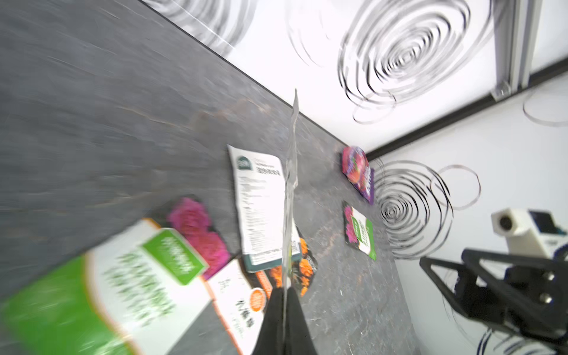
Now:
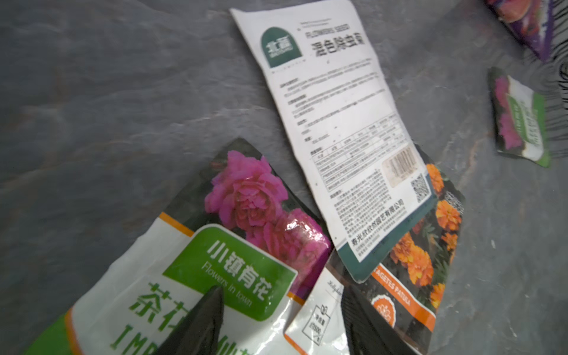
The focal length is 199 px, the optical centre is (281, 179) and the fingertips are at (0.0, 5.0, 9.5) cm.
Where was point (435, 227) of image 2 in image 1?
[298, 270]
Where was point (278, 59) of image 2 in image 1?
[241, 167]
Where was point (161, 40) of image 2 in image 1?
[198, 153]
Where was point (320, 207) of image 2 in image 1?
[241, 232]
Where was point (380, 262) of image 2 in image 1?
[263, 270]
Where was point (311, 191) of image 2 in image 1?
[239, 223]
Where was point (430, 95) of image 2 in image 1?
[311, 205]
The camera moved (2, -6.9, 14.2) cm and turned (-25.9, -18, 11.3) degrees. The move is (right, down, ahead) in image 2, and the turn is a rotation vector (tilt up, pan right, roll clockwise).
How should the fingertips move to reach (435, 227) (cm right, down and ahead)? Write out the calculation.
In image 1: (298, 270)
Lens distortion: small, but non-square pixels can throw off triangulation
Depth: about 17.0 cm
Right of the camera: about 13.2 cm
Down from the camera: about 3.8 cm
From the fingertips = (right, down, depth) - fingertips = (13.2, 3.8, 17.0) - (0.0, 5.0, 9.5) = (13.2, -1.2, 7.5) cm
If I closed now, would that point be between the fingertips? no
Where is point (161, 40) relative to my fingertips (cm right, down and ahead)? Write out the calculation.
In image 1: (198, 153)
Lens distortion: small
With the camera's turn undone = (198, 153) rotated by (25.9, 18, -11.3) degrees = (245, 69)
Shift in x = 245 - 161 = 84 px
Pixels from centre = 245 - 281 = -36 px
Depth = (focal length * move right - pixels from centre * move ahead) / shift = (199 * 2 - (-36) * 14.2) / 84 = (398 - (-511.2)) / 84 = 909.2 / 84 = 10.8 cm
Right of the camera: about -6.5 cm
Down from the camera: about -7.1 cm
From the fingertips = (right, down, depth) - fingertips = (-6.5, -7.1, 10.8) - (0.0, 5.0, 9.5) = (-6.5, -12.1, 1.3) cm
If I closed now, would that point be between the fingertips? no
